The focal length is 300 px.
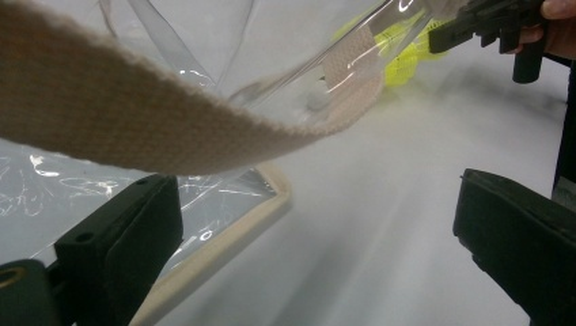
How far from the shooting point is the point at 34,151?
175 millimetres

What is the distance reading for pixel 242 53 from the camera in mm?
306

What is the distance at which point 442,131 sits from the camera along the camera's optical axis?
0.890 ft

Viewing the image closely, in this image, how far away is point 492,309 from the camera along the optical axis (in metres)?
0.162

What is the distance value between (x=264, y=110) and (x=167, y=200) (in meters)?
0.170

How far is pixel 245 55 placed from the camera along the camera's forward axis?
306mm

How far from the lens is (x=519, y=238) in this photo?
0.221 ft

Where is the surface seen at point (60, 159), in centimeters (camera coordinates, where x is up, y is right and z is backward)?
(0.2, -13.6, -17.4)

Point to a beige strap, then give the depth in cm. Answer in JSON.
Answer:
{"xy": [136, 114], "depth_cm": 4.2}

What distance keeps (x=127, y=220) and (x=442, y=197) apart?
20.9 cm

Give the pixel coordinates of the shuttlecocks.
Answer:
[401,59]

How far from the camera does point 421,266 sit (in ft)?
0.563

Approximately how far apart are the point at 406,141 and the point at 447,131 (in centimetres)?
5.4

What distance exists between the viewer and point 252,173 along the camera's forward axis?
188mm

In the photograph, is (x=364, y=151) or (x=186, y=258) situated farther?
(x=364, y=151)

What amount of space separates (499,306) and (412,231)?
0.192 ft

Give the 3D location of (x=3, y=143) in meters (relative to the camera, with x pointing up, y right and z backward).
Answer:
(0.012, -0.171, -0.176)

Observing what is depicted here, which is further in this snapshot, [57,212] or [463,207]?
[57,212]

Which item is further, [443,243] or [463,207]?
[443,243]
